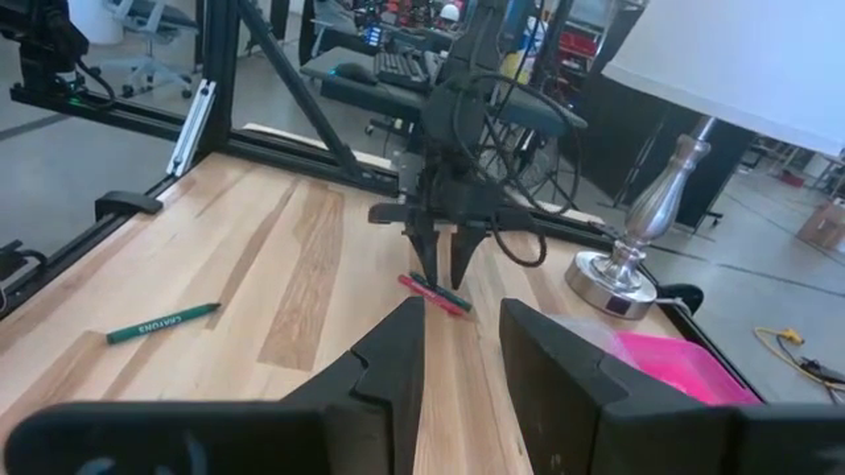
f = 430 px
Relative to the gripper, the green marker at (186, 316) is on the left.
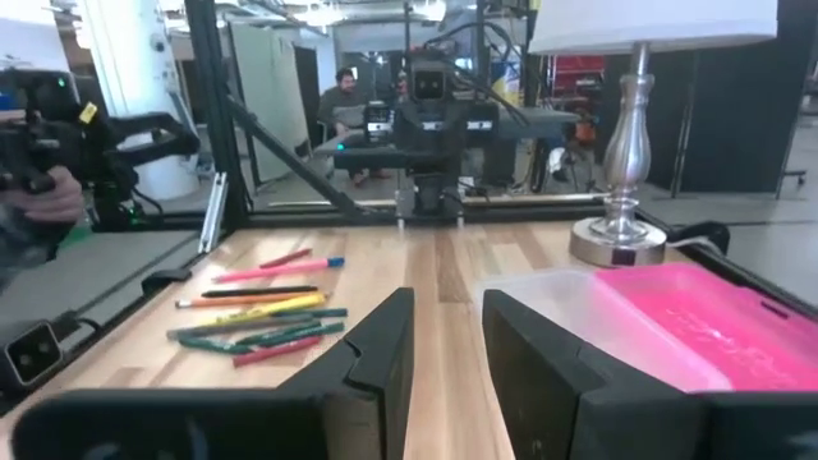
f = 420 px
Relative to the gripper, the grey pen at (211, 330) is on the left.
